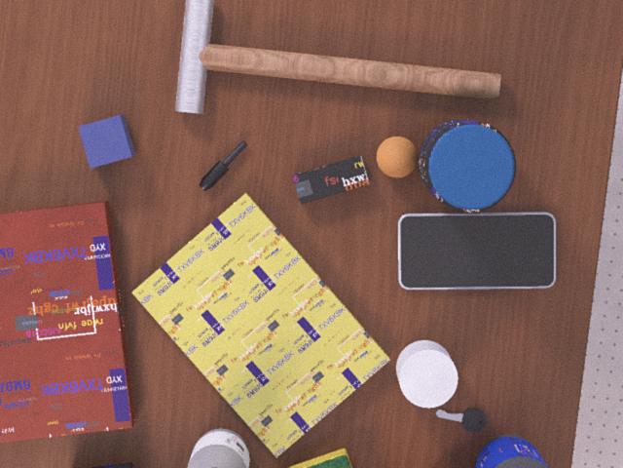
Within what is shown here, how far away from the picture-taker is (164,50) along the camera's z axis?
1.875 m

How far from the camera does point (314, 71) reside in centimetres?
185.2

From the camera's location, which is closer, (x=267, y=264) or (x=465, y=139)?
(x=465, y=139)

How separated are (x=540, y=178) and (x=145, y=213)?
0.386 meters

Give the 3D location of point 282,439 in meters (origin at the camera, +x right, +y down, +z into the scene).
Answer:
(-0.028, 0.200, 1.886)

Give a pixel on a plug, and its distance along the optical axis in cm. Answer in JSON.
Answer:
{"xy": [220, 169], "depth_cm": 187.0}

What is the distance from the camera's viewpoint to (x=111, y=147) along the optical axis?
1.841 metres

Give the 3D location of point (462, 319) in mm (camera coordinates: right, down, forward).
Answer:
(148, 83, 1894)

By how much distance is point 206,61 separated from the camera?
1852 millimetres

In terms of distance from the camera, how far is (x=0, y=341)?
73.27 inches

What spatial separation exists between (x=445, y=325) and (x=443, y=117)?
0.664 ft

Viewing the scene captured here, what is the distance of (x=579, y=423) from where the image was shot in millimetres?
2606

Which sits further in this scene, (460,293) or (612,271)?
(612,271)

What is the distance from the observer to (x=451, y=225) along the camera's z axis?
6.164 ft

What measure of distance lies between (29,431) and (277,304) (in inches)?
10.57

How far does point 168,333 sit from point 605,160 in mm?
457

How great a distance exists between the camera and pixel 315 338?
1879 mm

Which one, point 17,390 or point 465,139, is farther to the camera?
point 17,390

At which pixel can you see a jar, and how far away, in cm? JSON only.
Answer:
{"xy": [467, 165], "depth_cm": 174.7}
